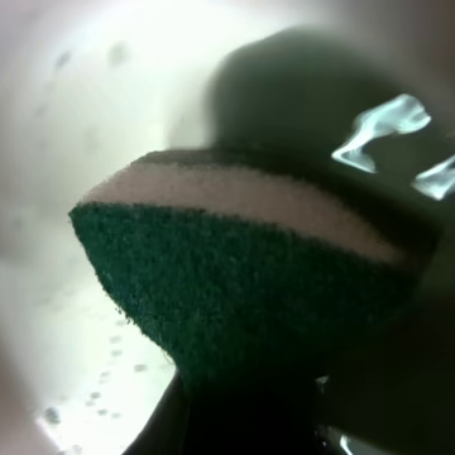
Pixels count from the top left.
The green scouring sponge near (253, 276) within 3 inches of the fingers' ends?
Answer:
Yes.
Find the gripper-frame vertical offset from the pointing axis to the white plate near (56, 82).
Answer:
2.4 inches up.
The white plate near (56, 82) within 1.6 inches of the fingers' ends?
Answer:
No.
